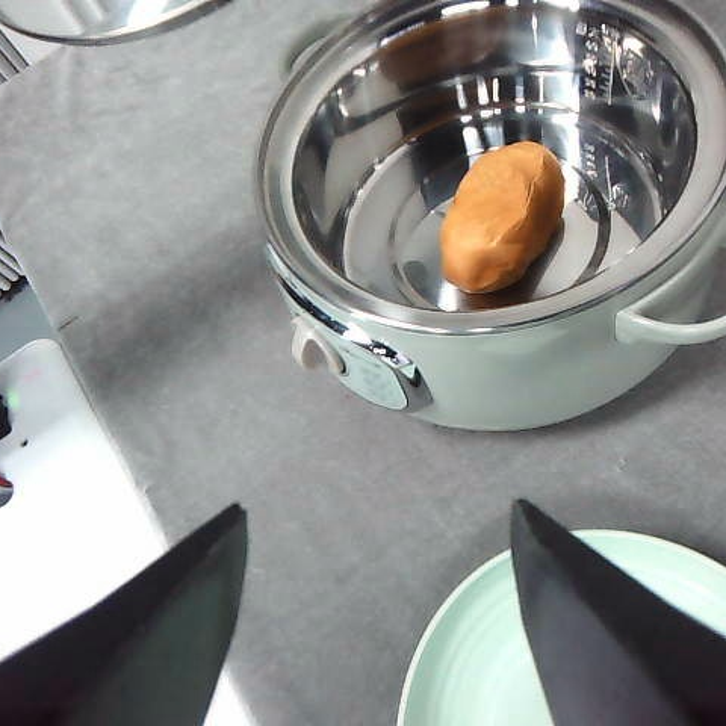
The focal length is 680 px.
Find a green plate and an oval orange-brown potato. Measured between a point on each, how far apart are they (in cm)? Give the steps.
Green plate: pixel (472, 673), depth ≈ 34.7 cm
Oval orange-brown potato: pixel (502, 218), depth ≈ 35.6 cm
Difference across the image ≈ 23.3 cm
Depth difference = 35.6 − 34.7 = 0.9 cm
Total distance = √(difference across the image² + depth difference²) = √(23.3² + 0.9²) = 23.3 cm
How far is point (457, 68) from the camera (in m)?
0.424
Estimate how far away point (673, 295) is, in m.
0.301
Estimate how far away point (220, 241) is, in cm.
53.0
